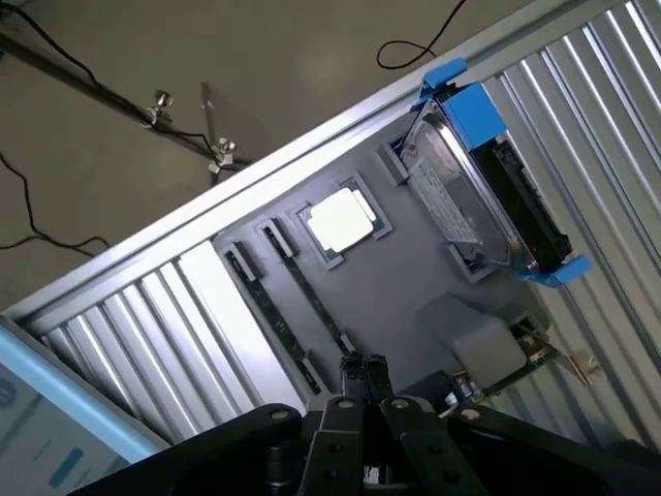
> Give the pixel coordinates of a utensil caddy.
No utensil caddy in this image
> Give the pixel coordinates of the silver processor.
[345, 220]
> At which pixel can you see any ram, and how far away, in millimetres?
[540, 354], 263 millimeters
